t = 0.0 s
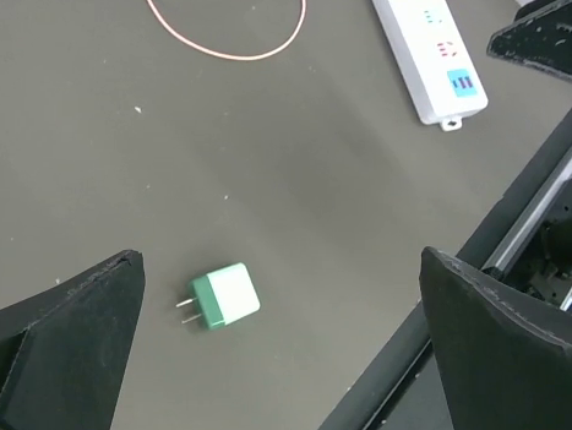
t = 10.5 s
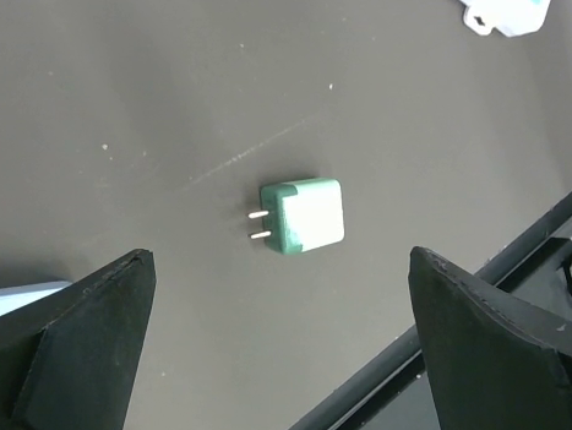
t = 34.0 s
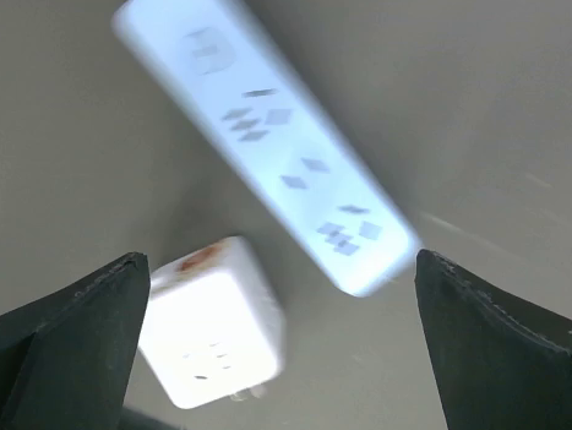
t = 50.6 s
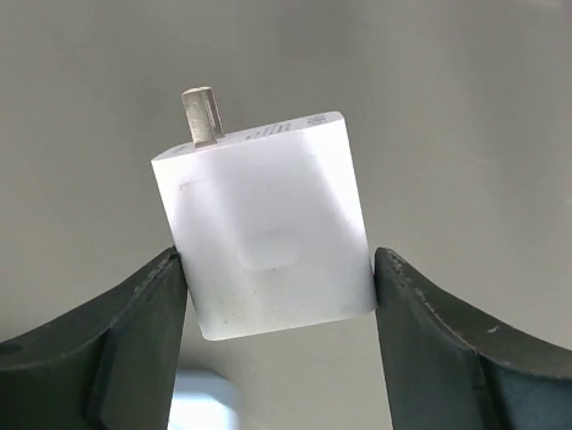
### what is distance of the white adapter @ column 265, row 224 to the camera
The depth is 0.128 m.

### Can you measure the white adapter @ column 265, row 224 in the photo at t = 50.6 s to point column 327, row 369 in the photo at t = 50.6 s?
approx 0.147 m

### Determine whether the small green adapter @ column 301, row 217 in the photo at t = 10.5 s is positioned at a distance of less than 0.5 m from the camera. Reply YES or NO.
YES

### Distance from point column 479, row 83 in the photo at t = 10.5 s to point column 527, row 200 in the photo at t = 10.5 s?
Around 0.116 m.

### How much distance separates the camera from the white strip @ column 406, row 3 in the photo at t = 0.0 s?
The white strip @ column 406, row 3 in the photo at t = 0.0 s sits about 0.520 m away.

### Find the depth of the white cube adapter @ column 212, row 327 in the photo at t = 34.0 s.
0.217 m, roughly.

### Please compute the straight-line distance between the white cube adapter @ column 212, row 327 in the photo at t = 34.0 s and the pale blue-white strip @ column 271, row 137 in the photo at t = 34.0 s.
About 0.090 m apart.

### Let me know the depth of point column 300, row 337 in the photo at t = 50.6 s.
It's about 0.244 m away.

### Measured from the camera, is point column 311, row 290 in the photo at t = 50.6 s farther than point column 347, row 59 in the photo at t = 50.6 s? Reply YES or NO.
NO

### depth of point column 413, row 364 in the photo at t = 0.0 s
About 0.451 m.

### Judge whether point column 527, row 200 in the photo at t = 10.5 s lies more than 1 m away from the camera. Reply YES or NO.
NO

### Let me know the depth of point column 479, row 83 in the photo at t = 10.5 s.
Around 0.375 m.

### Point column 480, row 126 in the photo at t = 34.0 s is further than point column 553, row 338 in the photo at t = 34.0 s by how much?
Depth difference is 0.163 m.

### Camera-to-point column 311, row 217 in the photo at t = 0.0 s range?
It's about 0.442 m away.

